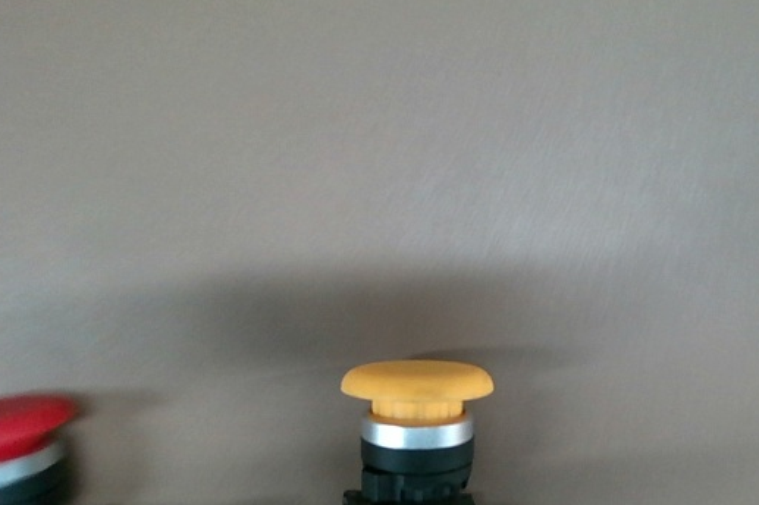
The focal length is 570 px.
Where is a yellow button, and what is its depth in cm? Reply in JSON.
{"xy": [408, 391], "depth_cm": 14.5}
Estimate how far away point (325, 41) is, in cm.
16.1
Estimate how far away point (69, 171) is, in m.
0.166
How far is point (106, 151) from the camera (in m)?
0.165
